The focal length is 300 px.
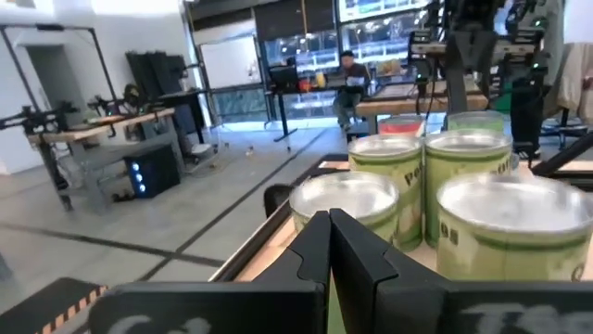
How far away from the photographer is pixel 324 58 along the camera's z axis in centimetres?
488.1

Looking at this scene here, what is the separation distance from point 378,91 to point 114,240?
8.268 ft

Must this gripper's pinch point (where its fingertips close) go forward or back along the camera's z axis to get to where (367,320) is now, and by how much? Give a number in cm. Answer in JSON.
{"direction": "back", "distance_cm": 4.4}

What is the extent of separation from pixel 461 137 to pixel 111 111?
13.850ft

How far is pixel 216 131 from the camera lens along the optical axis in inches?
217.23

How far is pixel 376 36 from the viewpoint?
4.547 metres

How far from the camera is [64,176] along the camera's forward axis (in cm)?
326.3

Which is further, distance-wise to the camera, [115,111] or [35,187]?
[35,187]

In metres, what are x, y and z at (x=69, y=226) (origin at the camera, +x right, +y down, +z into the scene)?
(-2.179, 0.536, 2.807)

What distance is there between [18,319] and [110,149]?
2.080 meters

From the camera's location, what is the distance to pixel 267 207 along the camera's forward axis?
779mm

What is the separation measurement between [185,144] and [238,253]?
3.721 metres

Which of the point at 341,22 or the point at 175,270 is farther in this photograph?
the point at 341,22

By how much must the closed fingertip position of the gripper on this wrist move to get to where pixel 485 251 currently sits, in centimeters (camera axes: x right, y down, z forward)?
(7.8, 2.0, 3.1)

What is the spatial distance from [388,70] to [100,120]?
3.052m

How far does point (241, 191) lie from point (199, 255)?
1074 millimetres

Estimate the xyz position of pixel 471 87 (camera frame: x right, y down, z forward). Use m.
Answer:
(1.168, -0.560, 2.028)

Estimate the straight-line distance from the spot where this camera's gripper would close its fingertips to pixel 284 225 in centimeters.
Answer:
56.0

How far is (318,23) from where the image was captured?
187.90 inches

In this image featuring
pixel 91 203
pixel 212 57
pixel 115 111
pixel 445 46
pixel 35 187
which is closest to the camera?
pixel 445 46

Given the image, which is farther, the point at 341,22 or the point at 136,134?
the point at 341,22

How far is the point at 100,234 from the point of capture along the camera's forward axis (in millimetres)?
2579

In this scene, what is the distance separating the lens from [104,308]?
0.036m

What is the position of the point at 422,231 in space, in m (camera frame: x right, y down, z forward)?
(0.120, 0.060, 0.291)

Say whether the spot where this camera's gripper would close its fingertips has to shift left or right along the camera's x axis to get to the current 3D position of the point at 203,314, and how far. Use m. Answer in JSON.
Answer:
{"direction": "left", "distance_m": 0.022}

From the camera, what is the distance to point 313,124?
5.092m

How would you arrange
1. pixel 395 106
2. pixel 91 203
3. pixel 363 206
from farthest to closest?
pixel 91 203, pixel 395 106, pixel 363 206
